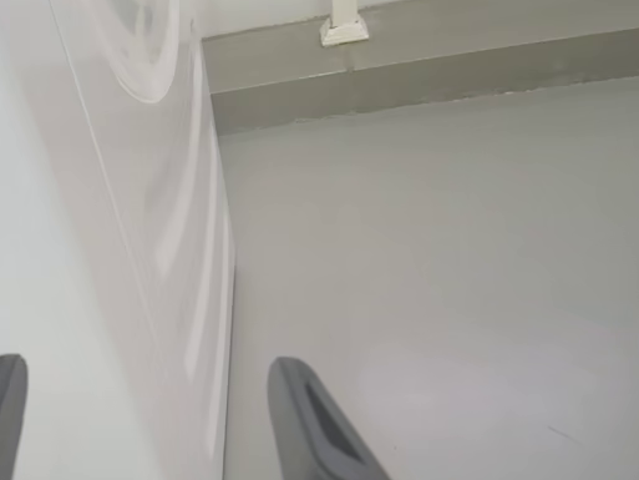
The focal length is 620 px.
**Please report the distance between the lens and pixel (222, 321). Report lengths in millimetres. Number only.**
570

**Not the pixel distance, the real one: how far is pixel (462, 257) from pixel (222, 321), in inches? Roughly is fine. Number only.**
11

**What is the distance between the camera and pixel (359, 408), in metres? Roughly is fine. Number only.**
0.57

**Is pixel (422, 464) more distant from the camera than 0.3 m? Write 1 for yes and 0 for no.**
1

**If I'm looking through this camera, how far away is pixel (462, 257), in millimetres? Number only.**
718

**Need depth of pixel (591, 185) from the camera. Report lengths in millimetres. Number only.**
805

